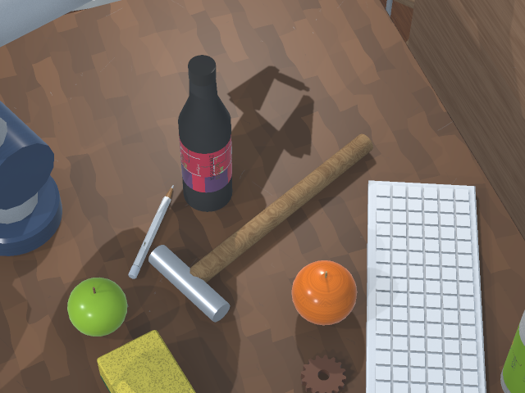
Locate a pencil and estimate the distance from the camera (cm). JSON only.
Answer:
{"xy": [150, 235], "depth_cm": 142.2}

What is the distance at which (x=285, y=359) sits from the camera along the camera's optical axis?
133.8 cm

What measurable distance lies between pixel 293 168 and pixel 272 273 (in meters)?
0.156

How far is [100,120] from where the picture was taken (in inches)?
60.44

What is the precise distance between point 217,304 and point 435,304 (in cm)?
24.6

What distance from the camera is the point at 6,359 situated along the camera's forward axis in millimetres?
1335

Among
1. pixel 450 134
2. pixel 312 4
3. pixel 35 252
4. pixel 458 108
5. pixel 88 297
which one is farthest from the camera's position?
pixel 458 108

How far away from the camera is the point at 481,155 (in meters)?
1.835

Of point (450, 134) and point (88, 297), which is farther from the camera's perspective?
point (450, 134)

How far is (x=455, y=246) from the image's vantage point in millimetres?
1412

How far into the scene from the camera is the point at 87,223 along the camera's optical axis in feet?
4.731

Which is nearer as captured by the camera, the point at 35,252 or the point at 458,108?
the point at 35,252

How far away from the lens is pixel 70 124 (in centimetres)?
153.2

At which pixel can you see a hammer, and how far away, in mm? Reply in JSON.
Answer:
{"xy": [251, 232], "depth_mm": 1407}

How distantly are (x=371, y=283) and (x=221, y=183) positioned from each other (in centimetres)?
21.2

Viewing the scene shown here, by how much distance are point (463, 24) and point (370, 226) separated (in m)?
0.470

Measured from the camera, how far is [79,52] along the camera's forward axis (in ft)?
5.259

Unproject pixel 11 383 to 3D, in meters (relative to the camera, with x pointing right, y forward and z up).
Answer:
(-0.275, 1.318, -0.205)

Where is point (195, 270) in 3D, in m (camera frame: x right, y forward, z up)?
(-0.076, 1.375, -0.085)
